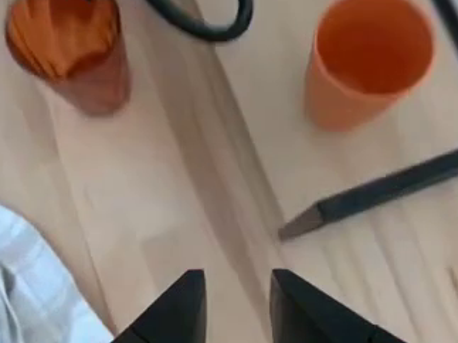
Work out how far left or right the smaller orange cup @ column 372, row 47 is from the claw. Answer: 11.9 centimetres to the right or so.
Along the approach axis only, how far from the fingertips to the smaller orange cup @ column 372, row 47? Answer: Roughly 27.5 centimetres ahead of the tips.
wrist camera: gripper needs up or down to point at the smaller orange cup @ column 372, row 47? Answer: It has to go up to point at the smaller orange cup @ column 372, row 47.
